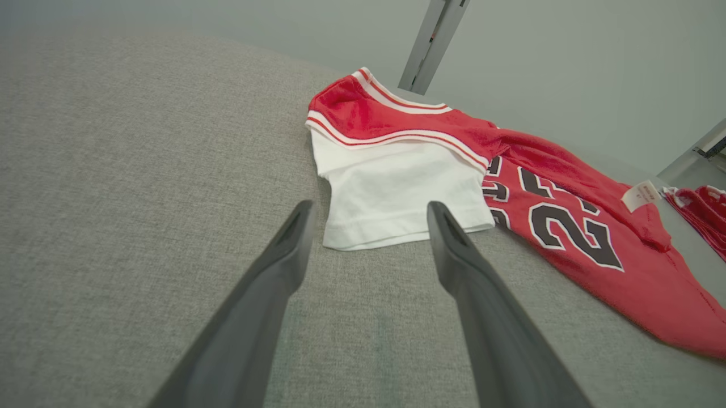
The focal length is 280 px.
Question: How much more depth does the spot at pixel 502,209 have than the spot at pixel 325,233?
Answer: by 5.4 cm

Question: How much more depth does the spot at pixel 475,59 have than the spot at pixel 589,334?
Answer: by 47.9 cm

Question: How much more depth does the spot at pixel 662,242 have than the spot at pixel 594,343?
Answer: by 9.2 cm

